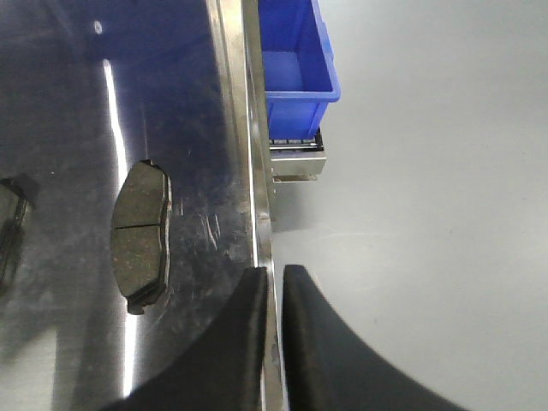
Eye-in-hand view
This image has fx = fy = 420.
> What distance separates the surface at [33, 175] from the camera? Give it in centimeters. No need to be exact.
32 cm
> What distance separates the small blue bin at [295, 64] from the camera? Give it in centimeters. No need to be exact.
118 cm
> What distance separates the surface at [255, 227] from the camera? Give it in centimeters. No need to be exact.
30 cm
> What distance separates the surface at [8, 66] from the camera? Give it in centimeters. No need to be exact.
38 cm
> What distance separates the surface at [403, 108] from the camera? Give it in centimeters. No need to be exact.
110 cm
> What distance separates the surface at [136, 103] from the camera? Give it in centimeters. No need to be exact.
36 cm
